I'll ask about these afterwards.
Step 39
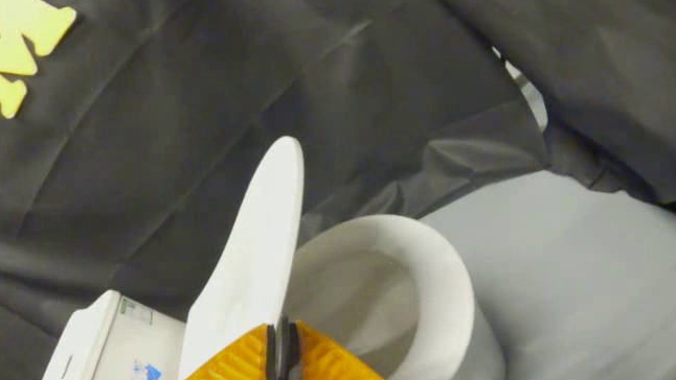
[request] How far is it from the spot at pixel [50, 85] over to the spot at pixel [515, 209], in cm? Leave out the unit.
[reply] 127.7
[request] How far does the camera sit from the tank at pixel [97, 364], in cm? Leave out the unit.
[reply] 33.3
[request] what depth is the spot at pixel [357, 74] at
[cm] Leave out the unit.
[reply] 84.3
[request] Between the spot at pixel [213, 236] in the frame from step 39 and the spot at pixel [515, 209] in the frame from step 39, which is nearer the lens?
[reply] spot at pixel [515, 209] in the frame from step 39
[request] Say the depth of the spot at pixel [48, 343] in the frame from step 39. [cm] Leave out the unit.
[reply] 78.3
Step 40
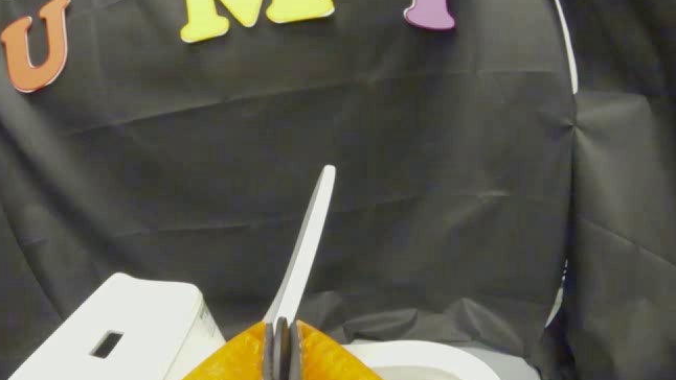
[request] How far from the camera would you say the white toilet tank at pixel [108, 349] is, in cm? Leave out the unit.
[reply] 33.2
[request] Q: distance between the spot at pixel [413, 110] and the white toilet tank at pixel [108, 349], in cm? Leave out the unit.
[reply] 89.3
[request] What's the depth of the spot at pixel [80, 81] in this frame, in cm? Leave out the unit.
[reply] 73.3
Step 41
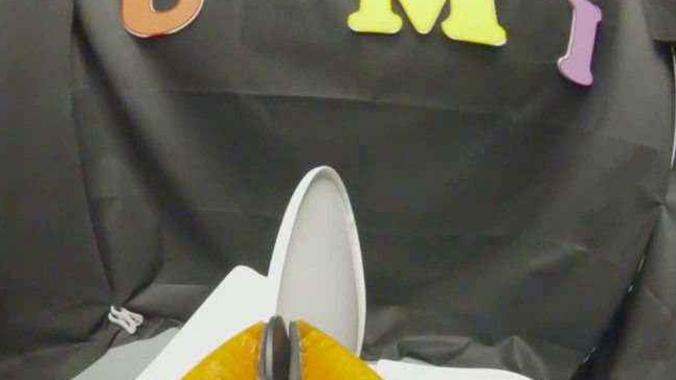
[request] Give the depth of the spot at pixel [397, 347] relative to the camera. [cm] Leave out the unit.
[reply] 113.0
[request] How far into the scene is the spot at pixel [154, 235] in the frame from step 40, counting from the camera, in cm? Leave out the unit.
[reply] 95.8
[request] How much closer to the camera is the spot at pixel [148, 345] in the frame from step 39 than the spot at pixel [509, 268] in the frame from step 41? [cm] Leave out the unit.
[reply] 50.5
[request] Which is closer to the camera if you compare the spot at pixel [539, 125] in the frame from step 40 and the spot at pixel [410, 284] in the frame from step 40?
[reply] spot at pixel [539, 125] in the frame from step 40
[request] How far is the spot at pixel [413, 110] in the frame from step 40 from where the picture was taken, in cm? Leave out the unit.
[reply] 86.5
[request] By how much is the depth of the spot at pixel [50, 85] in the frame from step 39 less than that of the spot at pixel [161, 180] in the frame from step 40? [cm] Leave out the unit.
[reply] 28.6
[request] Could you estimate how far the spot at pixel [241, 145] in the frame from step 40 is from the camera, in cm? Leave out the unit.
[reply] 87.0
